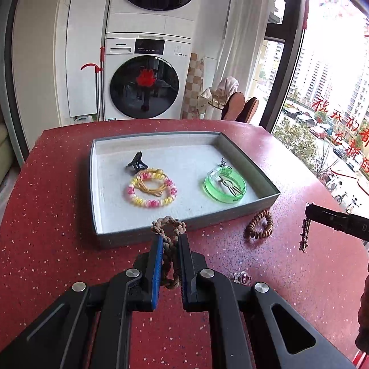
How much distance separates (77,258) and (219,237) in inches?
7.53

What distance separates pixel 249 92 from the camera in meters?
1.146

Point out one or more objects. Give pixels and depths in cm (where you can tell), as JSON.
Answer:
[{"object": "green bangle", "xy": [224, 183]}, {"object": "washing machine", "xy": [145, 85], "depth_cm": 107.8}, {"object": "brown braided bracelet", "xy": [168, 224]}, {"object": "black clip", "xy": [137, 164], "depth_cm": 28.7}, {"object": "brown spiral hair tie", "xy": [259, 224]}, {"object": "pink-yellow bead bracelet", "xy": [151, 188]}]

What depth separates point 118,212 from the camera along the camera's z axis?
230 mm

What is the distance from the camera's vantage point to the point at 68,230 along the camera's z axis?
7.62 inches

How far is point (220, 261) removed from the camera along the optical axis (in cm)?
20.7

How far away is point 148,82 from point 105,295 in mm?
1293

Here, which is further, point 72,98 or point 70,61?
point 72,98

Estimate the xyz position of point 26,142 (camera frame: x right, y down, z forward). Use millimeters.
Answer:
(-953, -281, 724)

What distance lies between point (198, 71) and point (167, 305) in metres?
1.486

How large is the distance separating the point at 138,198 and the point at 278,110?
1229 millimetres

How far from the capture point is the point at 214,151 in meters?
0.397

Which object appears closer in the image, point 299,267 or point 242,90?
point 299,267

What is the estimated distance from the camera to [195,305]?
0.198ft

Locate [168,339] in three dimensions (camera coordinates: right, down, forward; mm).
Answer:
(-12, 157, 126)

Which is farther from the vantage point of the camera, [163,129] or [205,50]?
[205,50]

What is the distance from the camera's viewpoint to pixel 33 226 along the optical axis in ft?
0.591

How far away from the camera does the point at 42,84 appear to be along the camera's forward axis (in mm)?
573
